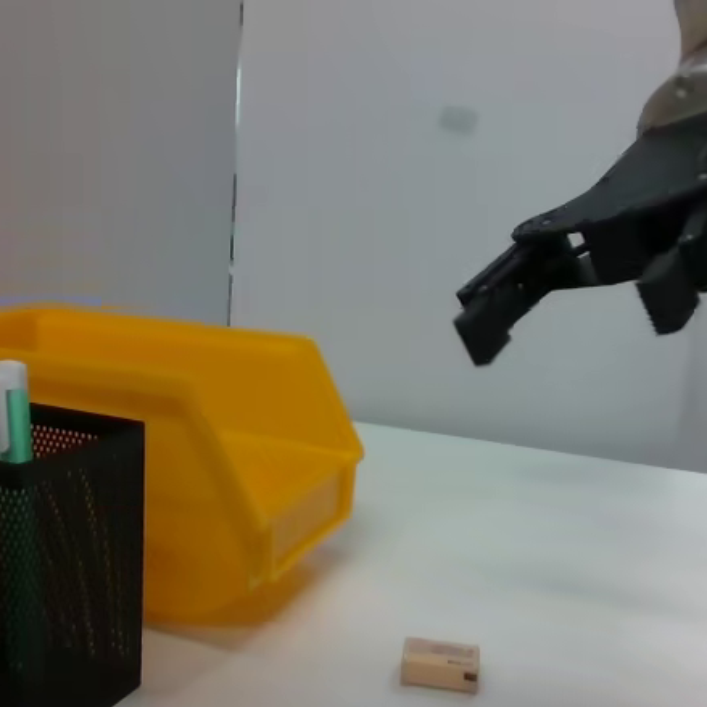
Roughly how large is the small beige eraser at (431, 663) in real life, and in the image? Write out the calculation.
Actual size: about 3.0 cm
Edge pixels: (403, 660), (477, 669)
Apparent size = sqrt((477 - 403)^2 + (669 - 660)^2) = 75 px
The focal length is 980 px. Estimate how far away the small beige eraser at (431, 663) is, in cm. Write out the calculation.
Distance from the camera = focal length * actual size / apparent size = 980 * 3.0 / 75 = 39.2 cm
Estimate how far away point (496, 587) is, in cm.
52.1
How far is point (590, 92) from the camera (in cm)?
78.8
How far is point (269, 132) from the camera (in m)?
0.874
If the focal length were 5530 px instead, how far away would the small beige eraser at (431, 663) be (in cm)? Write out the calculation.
Distance from the camera = focal length * actual size / apparent size = 5530 * 3.0 / 75 = 221.2 cm
